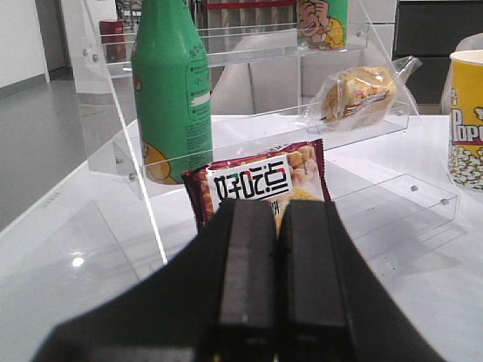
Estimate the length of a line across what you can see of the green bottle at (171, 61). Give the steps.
Actual size ≈ 6.2 cm
Opposite edges: (132, 66), (206, 58)
Apparent size = √((206 − 132)² + (66 − 58)²) = 74 px
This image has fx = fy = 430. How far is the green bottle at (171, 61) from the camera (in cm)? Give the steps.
Depth = focal length × actual size / apparent size = 430 × 6.2 / 74 = 36.0 cm
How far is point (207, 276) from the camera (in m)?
0.079
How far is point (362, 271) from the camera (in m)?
0.085
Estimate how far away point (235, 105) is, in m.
1.046
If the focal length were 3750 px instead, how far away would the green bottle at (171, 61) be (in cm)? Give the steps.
Depth = focal length × actual size / apparent size = 3750 × 6.2 / 74 = 314.2 cm
